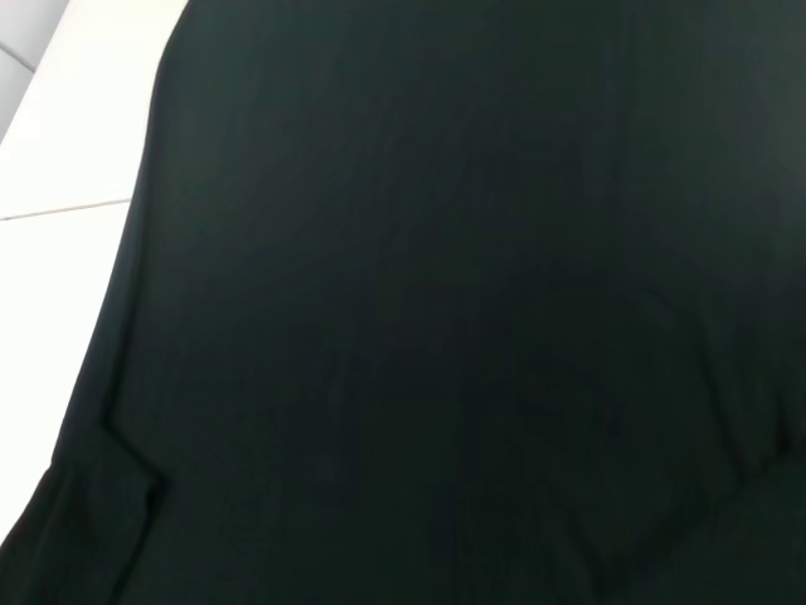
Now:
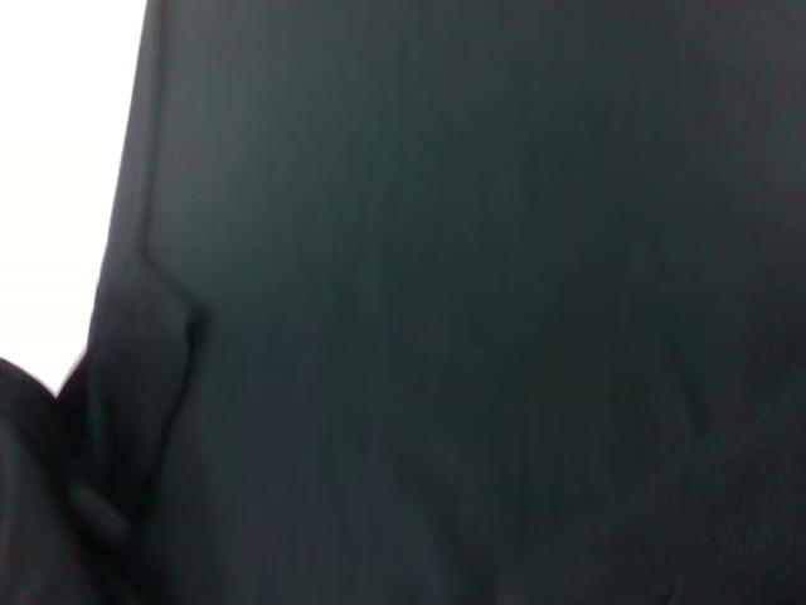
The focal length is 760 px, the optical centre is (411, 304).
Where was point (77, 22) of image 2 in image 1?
[40, 288]
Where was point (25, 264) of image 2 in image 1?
out of view
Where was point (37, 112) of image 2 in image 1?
out of view
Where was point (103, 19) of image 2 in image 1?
[69, 295]
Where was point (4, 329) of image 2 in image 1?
out of view
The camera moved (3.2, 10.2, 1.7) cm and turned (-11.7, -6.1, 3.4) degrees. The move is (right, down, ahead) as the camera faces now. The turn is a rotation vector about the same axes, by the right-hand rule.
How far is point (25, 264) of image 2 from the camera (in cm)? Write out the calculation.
In image 1: out of view, so can't triangulate
Depth ≈ 57.8 cm
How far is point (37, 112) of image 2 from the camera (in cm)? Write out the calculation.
In image 1: out of view, so can't triangulate
Depth ≈ 63.2 cm
